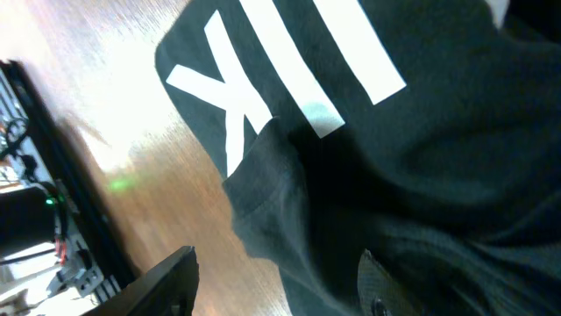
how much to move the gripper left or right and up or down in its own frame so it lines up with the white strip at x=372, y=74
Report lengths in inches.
right by 1.4 in and up by 2.2 in
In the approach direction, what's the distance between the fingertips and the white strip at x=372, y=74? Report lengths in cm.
3.8 cm
